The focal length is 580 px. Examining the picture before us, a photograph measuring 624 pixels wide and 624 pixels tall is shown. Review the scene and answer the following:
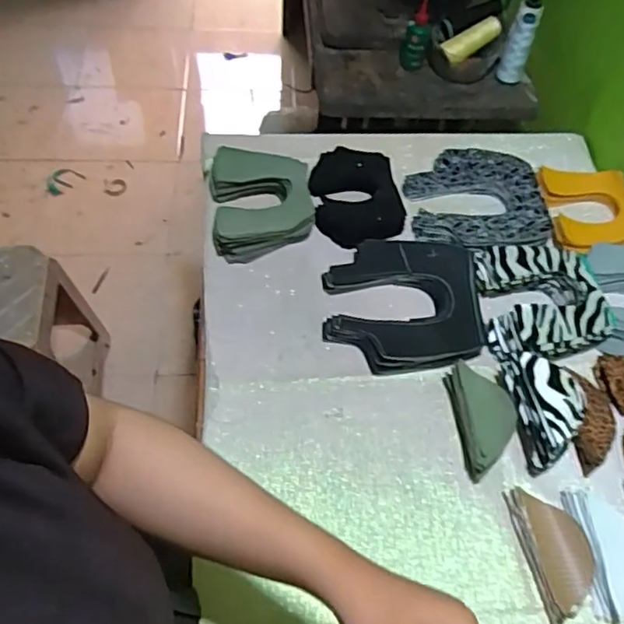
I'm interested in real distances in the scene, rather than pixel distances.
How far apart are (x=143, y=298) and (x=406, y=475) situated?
3.832 ft

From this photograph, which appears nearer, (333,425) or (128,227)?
(333,425)

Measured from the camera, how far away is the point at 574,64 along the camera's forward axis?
0.981 metres

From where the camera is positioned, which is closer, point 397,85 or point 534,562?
point 534,562

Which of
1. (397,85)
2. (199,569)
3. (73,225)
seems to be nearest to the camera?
(199,569)

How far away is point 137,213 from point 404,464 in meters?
1.388

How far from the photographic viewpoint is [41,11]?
2.336 meters

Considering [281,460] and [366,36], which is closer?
[281,460]

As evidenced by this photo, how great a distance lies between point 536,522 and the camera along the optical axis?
576 millimetres

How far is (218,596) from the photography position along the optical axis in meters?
0.528

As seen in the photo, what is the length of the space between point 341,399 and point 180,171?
1.450 meters

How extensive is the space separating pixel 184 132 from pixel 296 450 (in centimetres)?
160.5

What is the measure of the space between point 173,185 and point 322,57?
0.966 metres

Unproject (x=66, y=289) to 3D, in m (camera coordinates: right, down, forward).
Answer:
(-0.515, -0.047, 1.220)

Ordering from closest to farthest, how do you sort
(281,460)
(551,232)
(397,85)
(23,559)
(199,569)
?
(23,559), (199,569), (281,460), (551,232), (397,85)

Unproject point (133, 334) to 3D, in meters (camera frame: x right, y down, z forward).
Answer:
(-0.479, 0.060, 1.560)

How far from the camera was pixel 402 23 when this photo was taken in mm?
1047

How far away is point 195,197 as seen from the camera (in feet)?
6.095

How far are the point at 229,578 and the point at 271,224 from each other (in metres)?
0.416

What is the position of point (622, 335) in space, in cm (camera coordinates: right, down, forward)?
(37.5, 2.9, 70.2)

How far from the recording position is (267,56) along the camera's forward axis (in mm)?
2374

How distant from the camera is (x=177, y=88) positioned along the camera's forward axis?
84.48 inches

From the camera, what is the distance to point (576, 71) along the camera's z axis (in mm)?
975
